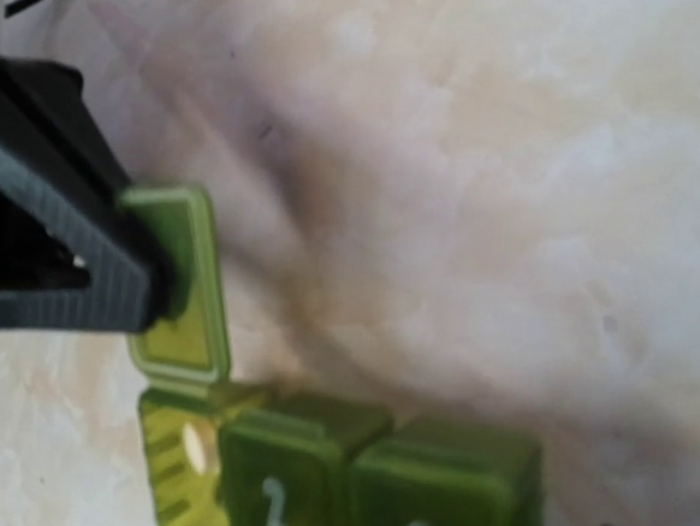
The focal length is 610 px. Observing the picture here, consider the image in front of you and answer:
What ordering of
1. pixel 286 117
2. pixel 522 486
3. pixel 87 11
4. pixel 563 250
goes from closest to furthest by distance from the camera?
pixel 522 486 < pixel 563 250 < pixel 286 117 < pixel 87 11

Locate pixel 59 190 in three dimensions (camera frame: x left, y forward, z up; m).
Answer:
(0.060, 0.118, 0.015)

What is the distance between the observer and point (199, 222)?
0.112 metres

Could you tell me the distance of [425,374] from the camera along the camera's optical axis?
0.132 m

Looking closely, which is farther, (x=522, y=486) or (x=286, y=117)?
(x=286, y=117)

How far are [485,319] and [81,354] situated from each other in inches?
5.33

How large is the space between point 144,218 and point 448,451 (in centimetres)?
7.4

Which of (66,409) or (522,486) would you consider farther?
(66,409)

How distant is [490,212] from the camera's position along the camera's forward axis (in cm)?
13.4

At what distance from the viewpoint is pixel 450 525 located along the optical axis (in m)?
0.089

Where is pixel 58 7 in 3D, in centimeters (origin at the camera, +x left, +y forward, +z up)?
(14.4, 27.1, 12.6)

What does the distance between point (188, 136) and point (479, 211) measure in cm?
10.3

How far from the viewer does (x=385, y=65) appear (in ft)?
0.522

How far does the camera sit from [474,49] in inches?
5.77

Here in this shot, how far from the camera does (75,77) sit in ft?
0.602

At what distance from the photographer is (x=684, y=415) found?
0.343ft

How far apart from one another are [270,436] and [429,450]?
2.8 cm

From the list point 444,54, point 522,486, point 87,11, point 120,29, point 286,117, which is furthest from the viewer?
point 87,11

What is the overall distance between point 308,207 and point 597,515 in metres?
0.100

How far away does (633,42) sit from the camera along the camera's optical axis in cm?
12.6

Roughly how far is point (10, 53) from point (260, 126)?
0.200 metres

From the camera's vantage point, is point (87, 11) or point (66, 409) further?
point (87, 11)

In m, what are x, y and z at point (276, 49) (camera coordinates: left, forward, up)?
(0.023, 0.182, 0.065)
